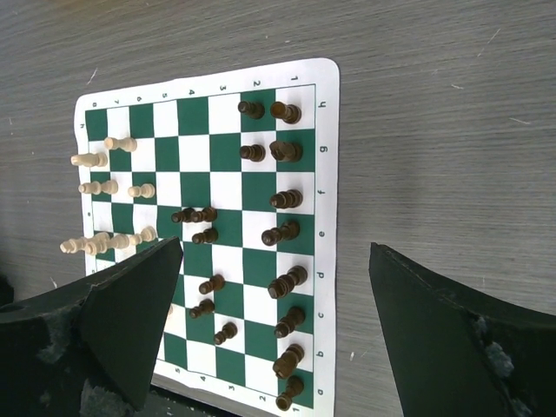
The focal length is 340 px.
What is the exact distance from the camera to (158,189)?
37.3 centimetres

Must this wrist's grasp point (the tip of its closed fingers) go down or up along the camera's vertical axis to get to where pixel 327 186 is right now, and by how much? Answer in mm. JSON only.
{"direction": "up", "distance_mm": 36}

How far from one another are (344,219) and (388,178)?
0.049m

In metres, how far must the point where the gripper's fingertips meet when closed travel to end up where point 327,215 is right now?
0.151

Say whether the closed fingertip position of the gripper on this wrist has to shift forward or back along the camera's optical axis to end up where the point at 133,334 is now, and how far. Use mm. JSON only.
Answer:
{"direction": "back", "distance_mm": 46}

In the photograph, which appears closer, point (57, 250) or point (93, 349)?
point (93, 349)

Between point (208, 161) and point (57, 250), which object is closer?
point (208, 161)

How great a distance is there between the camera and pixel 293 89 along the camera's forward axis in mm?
295

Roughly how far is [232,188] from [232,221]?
3.3 centimetres

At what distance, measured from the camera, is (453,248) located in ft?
0.834

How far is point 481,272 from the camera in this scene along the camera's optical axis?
0.248 m

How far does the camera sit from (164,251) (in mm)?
130

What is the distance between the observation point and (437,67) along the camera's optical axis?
0.247 metres

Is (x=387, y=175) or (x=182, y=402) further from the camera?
(x=182, y=402)

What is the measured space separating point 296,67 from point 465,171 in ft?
0.524

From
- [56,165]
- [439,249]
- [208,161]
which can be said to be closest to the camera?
[439,249]

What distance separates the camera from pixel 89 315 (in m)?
0.079

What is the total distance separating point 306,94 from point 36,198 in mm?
423

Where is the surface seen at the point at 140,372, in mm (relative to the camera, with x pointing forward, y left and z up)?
(108, 45, -53)

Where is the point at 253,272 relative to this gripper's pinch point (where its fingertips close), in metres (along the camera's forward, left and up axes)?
(0.182, 0.022, -0.044)

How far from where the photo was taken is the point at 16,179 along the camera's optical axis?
1.625ft

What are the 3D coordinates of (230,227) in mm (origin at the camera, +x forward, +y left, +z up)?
(337, 48, -19)

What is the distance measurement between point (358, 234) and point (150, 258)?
0.658ft

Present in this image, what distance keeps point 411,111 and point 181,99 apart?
0.224m

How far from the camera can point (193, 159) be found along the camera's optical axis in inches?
13.71

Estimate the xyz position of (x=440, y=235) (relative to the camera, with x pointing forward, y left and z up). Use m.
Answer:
(0.257, -0.122, -0.021)

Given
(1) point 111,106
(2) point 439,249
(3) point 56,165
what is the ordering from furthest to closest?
(3) point 56,165 > (1) point 111,106 > (2) point 439,249
